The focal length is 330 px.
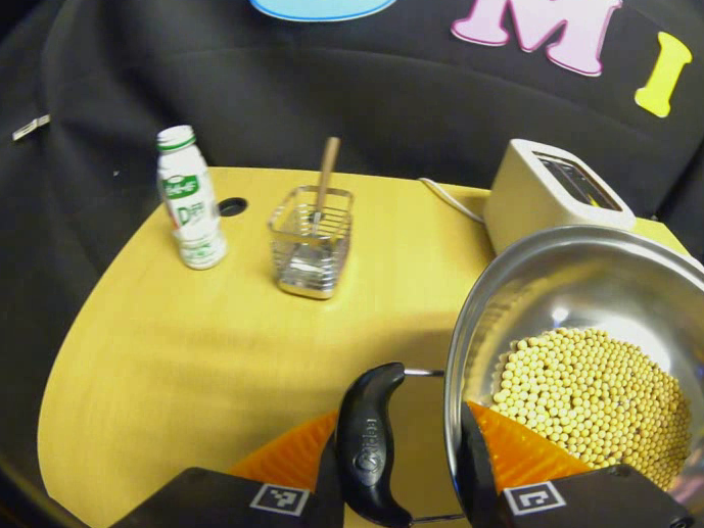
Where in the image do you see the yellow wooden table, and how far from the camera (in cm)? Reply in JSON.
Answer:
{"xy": [183, 356], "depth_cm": 30.0}

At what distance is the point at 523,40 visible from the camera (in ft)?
1.367

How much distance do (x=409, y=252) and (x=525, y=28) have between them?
548 mm

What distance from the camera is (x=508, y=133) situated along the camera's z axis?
22.85 inches

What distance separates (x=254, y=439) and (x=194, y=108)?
25.88 inches

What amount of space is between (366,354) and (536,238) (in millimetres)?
217

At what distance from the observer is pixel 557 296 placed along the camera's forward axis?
20.0 centimetres

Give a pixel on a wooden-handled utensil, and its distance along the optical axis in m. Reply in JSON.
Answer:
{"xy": [326, 173], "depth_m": 0.378}

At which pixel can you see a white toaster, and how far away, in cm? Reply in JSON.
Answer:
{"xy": [550, 188], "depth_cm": 30.9}

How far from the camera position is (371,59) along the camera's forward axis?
1.623ft

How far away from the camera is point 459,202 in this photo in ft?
1.775

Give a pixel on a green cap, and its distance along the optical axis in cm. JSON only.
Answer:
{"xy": [178, 138], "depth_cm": 28.9}

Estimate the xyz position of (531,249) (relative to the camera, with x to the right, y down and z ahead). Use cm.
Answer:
(10.2, -0.9, 16.6)

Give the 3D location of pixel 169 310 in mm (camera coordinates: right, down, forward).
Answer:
(-219, 62, 341)

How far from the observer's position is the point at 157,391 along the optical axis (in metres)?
0.264

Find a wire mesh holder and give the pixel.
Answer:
(310, 243)

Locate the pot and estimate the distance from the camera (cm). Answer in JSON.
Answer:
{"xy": [571, 295], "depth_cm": 20.0}

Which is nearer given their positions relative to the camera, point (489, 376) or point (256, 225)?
point (489, 376)

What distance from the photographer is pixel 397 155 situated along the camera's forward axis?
0.654 meters

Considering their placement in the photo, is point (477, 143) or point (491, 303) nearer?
point (491, 303)

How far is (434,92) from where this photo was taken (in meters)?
0.532

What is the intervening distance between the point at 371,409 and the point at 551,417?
0.427 ft

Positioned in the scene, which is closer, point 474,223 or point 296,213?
point 296,213
